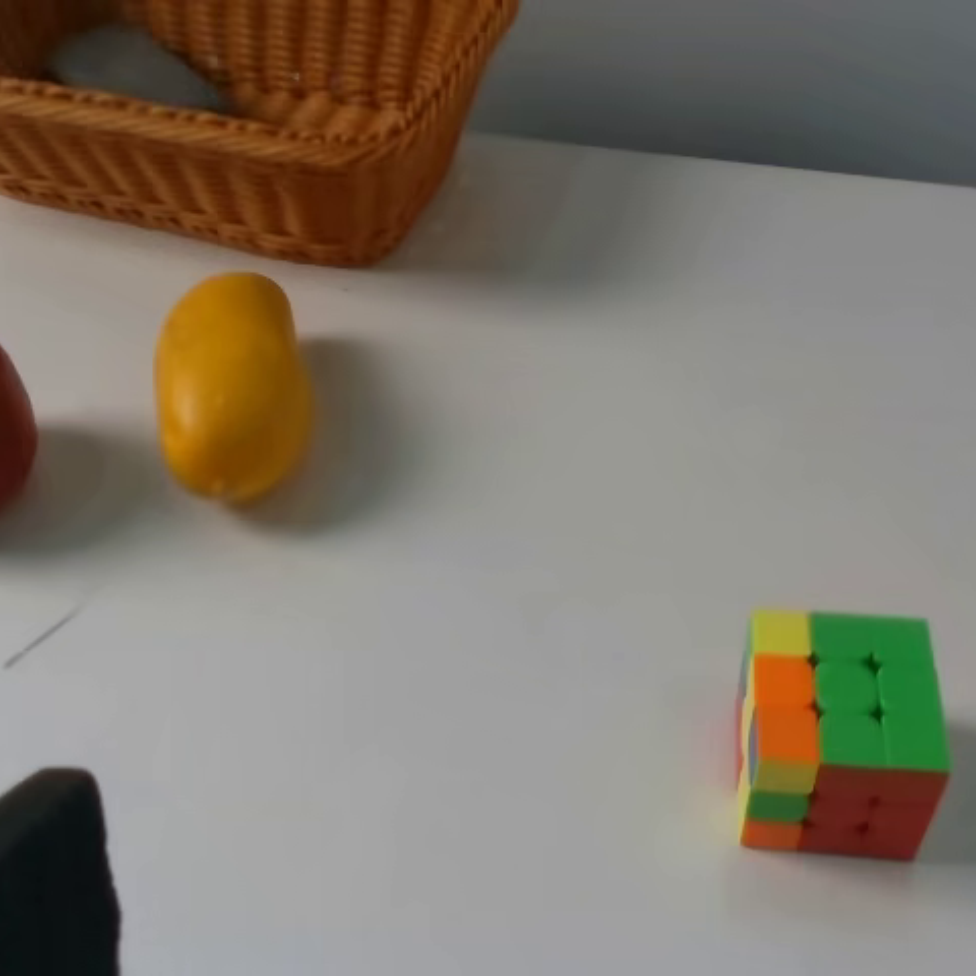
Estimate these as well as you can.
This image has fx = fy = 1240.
From the tips of the fingers, how far forward along the approach axis is the cube? I need it in cm.
about 17.0 cm
Check: the cube lies to the left of the end effector?
no
In a straight line, how far is the block at (783, 680) from the fingertips? I need it in cm.
about 22.2 cm
